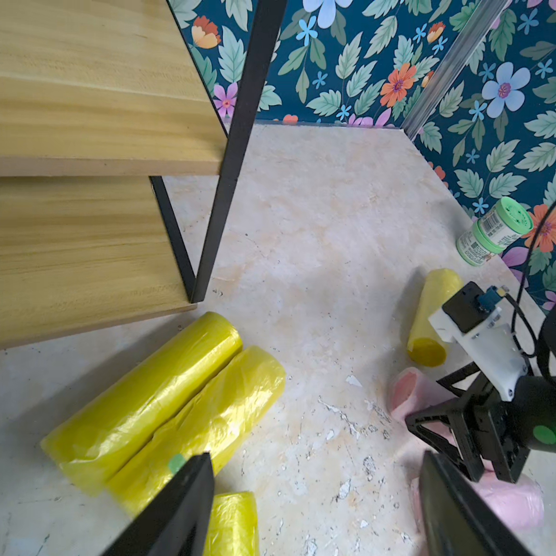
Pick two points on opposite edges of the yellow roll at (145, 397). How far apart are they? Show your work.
Real size ~ 4.4 cm
Opposite edges: (126, 374), (166, 421)
Size in the image = sqrt((166 - 126)**2 + (421 - 374)**2) = 62 px
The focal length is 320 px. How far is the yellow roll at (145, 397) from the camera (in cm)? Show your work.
Distance = focal length * real size / size in the image = 320 * 4.4 / 62 = 22.7 cm
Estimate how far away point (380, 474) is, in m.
0.324
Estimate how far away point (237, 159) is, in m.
0.193
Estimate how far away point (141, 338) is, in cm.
29.4
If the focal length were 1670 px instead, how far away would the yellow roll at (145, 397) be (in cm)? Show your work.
Distance = focal length * real size / size in the image = 1670 * 4.4 / 62 = 118.5 cm
